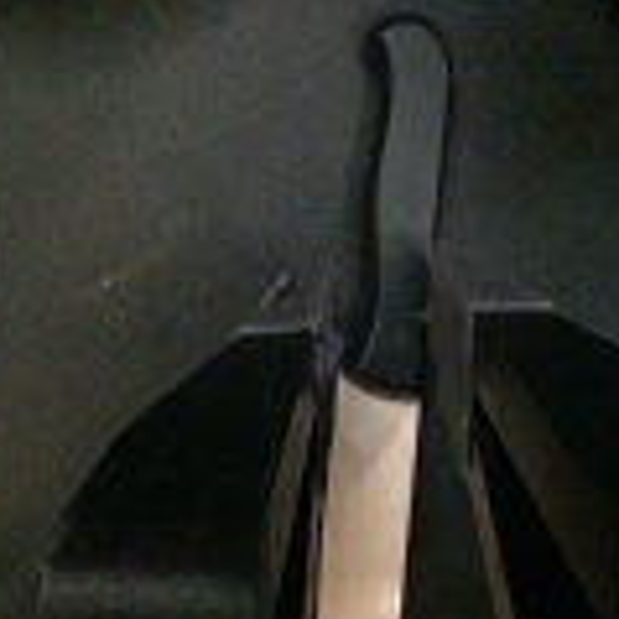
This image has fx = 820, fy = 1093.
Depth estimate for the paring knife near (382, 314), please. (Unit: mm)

155 mm

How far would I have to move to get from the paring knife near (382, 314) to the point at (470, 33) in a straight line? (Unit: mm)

46 mm

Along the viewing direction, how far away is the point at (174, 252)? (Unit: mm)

155 mm

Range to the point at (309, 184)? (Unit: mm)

157 mm

